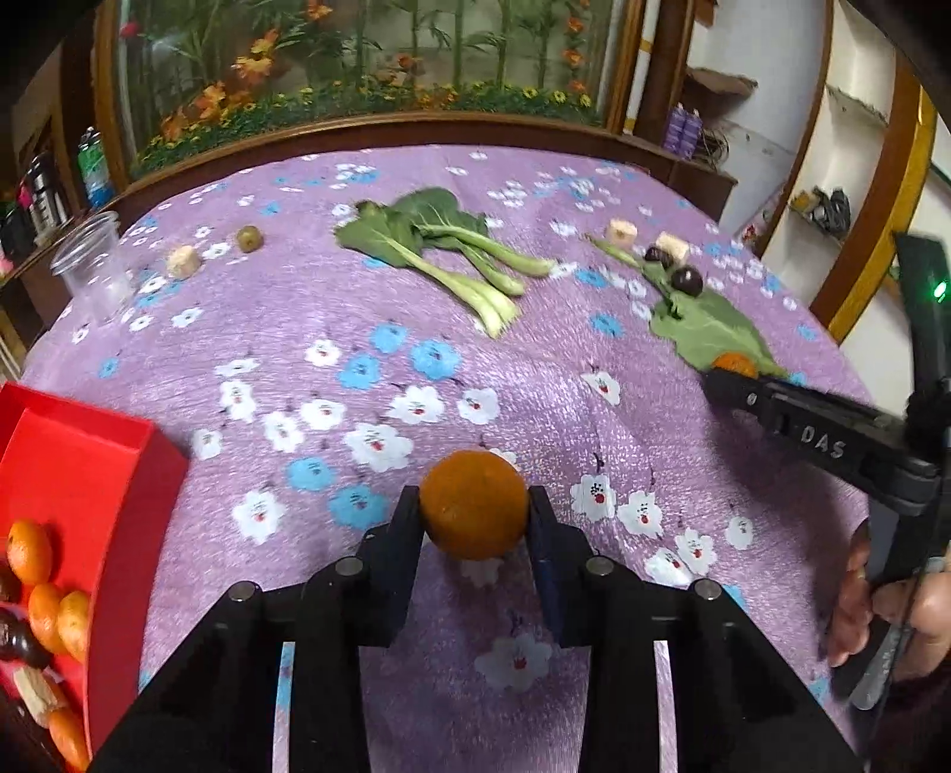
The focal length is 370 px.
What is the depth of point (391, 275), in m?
0.230
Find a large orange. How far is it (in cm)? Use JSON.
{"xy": [474, 497], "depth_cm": 10.3}
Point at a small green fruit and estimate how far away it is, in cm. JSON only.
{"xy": [249, 237], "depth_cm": 24.7}
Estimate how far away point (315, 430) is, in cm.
15.3
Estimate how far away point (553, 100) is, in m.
0.947
